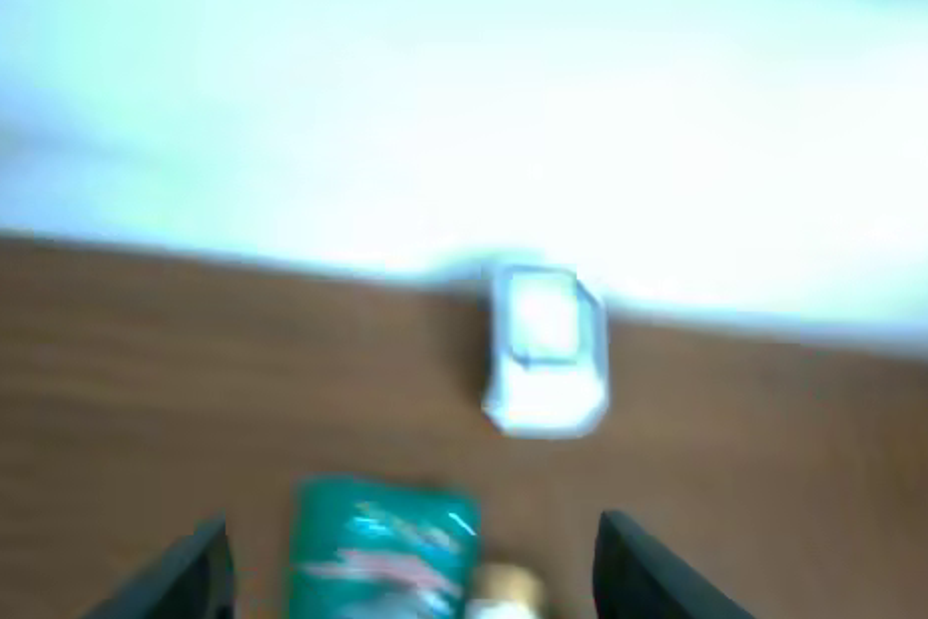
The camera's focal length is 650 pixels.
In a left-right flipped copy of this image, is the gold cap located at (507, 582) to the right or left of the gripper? left
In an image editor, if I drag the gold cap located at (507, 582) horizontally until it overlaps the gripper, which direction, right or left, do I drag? left
